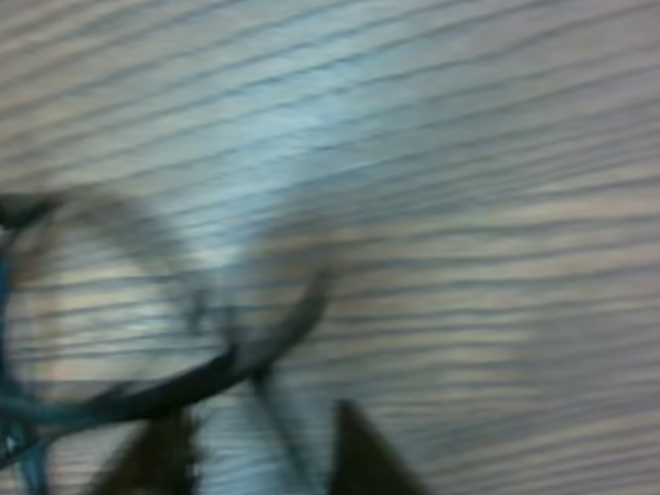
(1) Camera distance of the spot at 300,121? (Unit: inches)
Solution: Approximately 7.1 in.
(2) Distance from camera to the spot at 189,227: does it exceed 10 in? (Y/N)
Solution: N
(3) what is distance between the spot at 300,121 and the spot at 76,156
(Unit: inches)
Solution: It comes to 3.1 in.
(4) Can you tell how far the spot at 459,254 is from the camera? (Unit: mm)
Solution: Roughly 186 mm from the viewpoint.
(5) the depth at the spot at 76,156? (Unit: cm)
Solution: Roughly 17.8 cm from the viewpoint.
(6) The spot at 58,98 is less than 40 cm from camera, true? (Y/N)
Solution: Y
